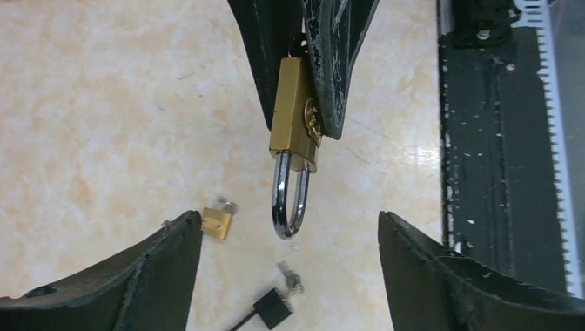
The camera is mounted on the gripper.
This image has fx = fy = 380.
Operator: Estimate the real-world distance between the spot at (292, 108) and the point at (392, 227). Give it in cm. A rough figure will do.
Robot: 5 centimetres
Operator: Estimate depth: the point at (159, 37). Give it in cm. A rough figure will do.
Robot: 54 centimetres
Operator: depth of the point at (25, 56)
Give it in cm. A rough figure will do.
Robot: 56 centimetres
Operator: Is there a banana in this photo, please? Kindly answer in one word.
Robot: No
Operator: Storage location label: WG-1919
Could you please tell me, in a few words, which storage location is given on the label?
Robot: WG-1919
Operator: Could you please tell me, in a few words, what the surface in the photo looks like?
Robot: Pale, marble-like surface
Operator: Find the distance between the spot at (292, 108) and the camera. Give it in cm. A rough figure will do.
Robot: 12 centimetres
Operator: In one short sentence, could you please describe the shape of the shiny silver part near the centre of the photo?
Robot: It is a narrow, rounded U shape.
